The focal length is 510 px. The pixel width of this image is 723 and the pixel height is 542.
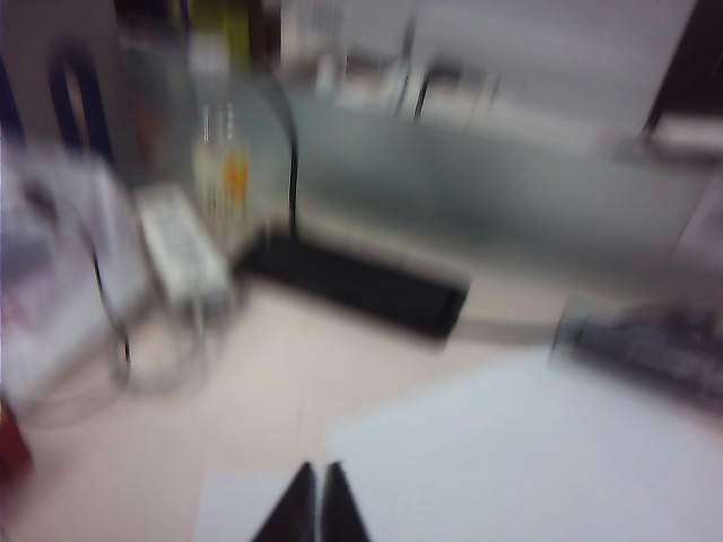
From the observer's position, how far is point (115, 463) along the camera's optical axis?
0.390 meters

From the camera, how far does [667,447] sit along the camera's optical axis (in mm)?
431

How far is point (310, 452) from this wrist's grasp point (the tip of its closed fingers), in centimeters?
33.1

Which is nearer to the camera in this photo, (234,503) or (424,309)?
(234,503)

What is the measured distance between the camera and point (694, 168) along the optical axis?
0.469 metres

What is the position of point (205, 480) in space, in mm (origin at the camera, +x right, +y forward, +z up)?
(-121, 383, -157)

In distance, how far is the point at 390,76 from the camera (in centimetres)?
72.8

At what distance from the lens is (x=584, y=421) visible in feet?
1.469

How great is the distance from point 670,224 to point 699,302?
0.307 ft

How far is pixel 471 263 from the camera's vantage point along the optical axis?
62.8cm

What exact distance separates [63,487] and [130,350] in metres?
0.136

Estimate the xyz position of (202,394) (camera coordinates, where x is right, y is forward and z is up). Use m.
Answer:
(-0.143, 0.445, -0.108)

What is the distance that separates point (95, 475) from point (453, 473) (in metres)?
0.268

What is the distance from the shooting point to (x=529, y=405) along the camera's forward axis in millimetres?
457

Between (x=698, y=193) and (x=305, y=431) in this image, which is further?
(x=698, y=193)

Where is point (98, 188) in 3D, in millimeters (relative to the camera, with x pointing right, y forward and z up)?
(-282, 542, 85)

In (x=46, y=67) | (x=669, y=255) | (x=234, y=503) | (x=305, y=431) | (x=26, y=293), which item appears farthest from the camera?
(x=46, y=67)

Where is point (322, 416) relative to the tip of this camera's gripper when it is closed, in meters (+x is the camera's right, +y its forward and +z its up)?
(-0.030, 0.339, -0.087)

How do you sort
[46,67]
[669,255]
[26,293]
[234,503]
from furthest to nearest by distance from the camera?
[46,67]
[669,255]
[26,293]
[234,503]

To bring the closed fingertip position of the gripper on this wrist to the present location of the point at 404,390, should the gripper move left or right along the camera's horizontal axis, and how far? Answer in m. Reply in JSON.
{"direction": "right", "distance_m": 0.042}

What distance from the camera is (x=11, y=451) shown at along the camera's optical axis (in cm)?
36.0

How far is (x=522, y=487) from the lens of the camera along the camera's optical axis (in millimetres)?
394

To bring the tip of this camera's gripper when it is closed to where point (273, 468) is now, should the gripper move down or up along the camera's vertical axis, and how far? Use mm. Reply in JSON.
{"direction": "down", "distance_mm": 115}

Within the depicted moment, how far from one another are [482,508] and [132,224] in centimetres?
43.5

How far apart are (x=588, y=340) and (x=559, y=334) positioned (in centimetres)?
3.4

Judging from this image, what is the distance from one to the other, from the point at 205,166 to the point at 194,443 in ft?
0.989

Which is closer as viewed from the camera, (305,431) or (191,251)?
(305,431)
